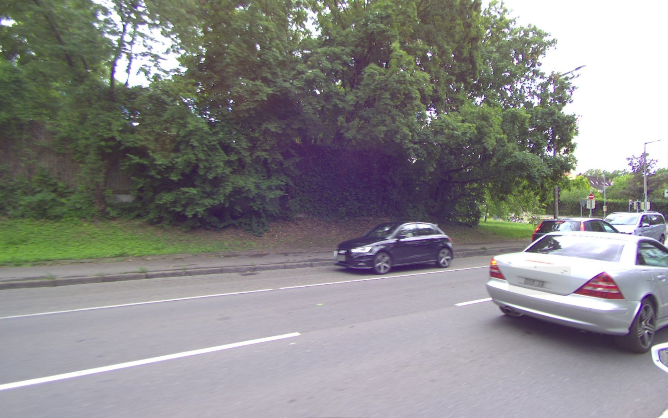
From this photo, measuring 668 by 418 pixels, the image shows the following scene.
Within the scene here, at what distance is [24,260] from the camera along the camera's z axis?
9.32 meters

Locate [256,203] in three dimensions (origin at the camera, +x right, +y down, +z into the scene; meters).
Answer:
(-3.22, -0.32, 13.82)

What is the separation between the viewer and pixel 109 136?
12.0 meters

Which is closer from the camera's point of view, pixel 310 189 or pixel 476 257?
pixel 476 257

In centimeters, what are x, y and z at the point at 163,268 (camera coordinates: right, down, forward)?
(-450, 141, 892)

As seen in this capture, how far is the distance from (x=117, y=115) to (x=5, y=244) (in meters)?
4.86

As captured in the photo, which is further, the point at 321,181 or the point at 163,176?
the point at 321,181

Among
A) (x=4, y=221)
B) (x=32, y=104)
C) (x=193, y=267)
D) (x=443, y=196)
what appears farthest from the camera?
(x=443, y=196)

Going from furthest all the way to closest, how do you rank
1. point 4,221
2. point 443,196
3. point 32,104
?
point 443,196, point 32,104, point 4,221

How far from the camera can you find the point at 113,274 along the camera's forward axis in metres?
8.28

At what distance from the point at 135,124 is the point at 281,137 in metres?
5.00

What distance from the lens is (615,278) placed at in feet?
12.3

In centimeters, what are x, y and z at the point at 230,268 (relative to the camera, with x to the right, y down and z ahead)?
(-302, 155, 976)

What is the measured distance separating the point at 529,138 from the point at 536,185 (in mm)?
4411

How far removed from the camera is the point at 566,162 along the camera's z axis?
752 inches

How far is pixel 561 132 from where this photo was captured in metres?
19.8

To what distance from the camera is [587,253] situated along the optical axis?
150 inches

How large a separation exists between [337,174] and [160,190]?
832 cm

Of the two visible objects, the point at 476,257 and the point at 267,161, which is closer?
the point at 476,257

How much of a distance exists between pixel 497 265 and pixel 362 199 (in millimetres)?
13879

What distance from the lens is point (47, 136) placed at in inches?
487

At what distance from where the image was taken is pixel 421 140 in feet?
46.0

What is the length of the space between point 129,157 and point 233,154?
11.5ft
